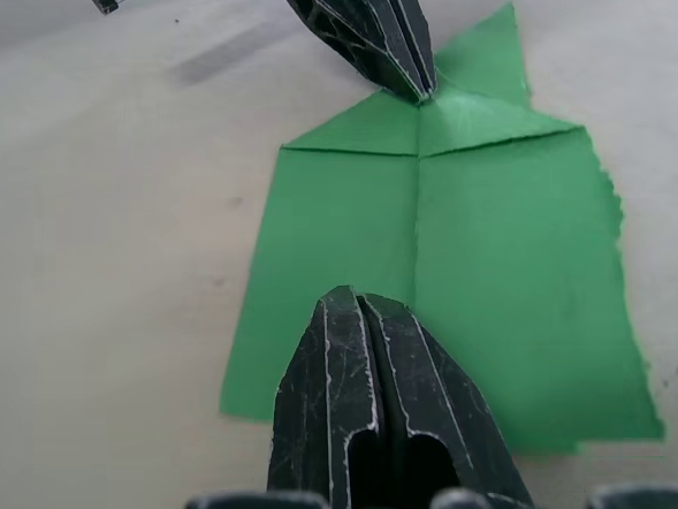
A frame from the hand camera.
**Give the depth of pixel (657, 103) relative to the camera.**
12.3 centimeters

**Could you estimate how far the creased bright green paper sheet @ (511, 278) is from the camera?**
10.1 centimeters

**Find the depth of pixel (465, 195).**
11.6 centimeters

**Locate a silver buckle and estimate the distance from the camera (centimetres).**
Not found

